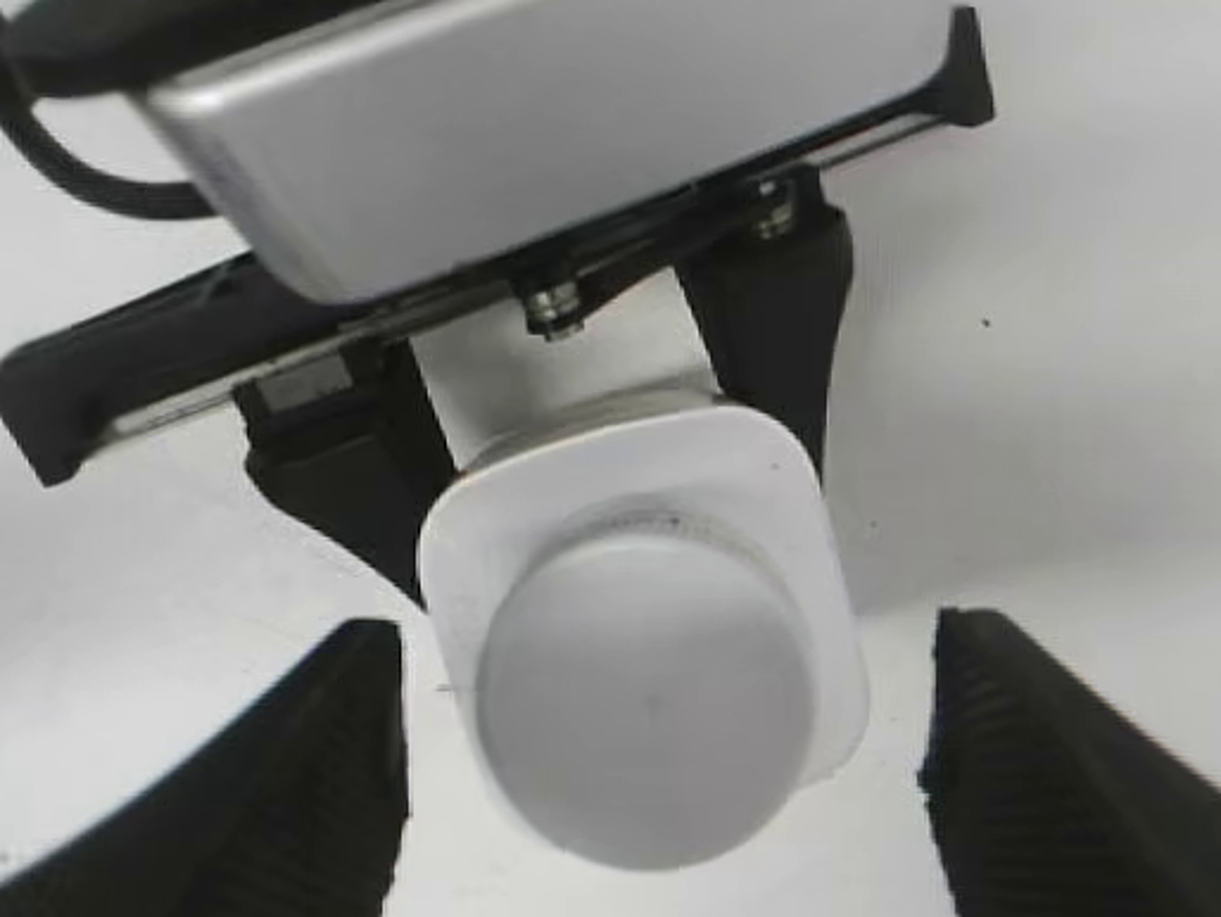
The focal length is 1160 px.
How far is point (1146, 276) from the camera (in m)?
0.25
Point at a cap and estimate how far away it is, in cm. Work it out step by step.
Location: (644, 716)
Endpoints: (646, 519), (646, 868)
Span in the image = 868 - 519 = 349 px
Actual span ≈ 4.0 cm
Depth = focal length * actual span / span in the image = 1160 * 4.0 / 349 = 13.3 cm
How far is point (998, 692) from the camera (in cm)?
10.0
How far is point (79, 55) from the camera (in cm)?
9.1
